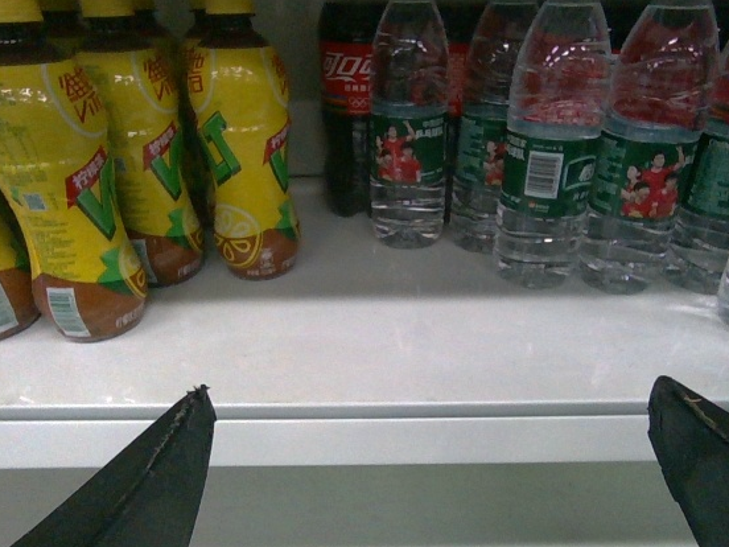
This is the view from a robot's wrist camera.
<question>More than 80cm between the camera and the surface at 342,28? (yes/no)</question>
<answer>No</answer>
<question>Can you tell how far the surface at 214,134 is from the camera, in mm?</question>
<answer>363mm</answer>
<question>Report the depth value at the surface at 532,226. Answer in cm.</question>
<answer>37.9cm</answer>
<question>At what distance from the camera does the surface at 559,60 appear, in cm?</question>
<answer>33.4cm</answer>
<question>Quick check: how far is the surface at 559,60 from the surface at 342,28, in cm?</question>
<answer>18.8cm</answer>
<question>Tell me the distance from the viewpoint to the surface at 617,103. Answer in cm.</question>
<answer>34.3cm</answer>
